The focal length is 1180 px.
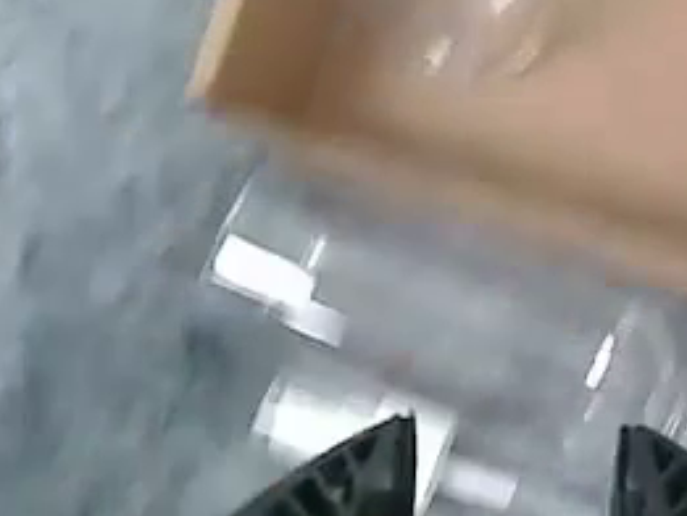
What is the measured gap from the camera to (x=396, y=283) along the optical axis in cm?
28.8

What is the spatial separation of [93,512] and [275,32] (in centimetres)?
11.9

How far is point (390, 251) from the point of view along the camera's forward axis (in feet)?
0.950

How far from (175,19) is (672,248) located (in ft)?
0.449

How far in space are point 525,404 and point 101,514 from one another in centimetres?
10.2

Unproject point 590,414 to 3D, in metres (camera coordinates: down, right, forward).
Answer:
(0.037, 0.058, 0.274)

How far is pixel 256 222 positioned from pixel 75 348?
5.2cm

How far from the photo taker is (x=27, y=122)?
0.313 meters

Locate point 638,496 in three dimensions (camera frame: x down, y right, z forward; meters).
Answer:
(0.025, 0.030, 0.119)

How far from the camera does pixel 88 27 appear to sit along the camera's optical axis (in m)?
0.314

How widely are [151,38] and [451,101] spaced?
7.7 centimetres

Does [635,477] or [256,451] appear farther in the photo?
[256,451]

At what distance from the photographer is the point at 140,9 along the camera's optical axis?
1.025ft

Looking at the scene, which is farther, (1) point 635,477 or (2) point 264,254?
(2) point 264,254

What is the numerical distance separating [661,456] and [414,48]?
18.9 cm

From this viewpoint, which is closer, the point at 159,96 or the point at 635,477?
the point at 635,477

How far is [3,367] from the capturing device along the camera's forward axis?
0.302 m

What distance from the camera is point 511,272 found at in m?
0.285

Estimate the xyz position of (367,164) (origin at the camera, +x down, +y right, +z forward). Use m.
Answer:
(-0.020, 0.005, 0.262)

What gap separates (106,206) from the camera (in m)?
0.304

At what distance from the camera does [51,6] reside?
0.317m
